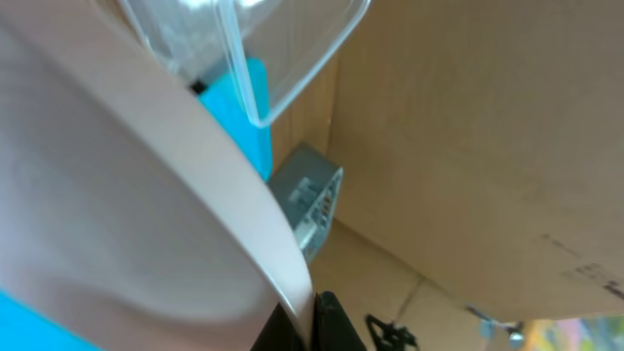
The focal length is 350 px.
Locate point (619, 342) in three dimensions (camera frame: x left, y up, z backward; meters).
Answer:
(-1.014, -0.553, -1.138)

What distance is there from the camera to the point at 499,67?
0.50m

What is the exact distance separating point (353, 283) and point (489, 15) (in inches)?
38.68

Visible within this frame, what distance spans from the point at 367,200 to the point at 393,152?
28.2 centimetres

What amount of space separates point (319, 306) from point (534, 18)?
490mm

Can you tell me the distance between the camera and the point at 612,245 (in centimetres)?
61.1

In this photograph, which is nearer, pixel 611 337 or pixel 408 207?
pixel 408 207

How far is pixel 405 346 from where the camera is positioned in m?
0.64

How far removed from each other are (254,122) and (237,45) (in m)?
0.08

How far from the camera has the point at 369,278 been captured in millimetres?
1241

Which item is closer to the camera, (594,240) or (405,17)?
(405,17)

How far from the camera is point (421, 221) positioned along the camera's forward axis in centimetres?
95.4

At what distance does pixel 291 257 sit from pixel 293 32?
1.439 feet

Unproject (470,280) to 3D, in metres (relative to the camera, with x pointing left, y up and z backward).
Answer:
(-0.475, -0.315, -1.036)

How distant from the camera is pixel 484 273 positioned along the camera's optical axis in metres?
0.95

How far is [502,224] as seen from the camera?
2.474ft

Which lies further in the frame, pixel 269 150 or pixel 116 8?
pixel 269 150

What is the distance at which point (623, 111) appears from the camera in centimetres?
44.2

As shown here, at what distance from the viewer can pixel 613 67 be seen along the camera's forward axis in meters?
0.41

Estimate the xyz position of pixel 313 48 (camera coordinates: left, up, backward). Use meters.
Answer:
(-0.001, 0.117, -0.325)

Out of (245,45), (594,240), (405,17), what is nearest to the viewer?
(245,45)

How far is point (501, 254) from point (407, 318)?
1.581 feet

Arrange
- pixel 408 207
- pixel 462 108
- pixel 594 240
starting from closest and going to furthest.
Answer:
pixel 462 108
pixel 594 240
pixel 408 207
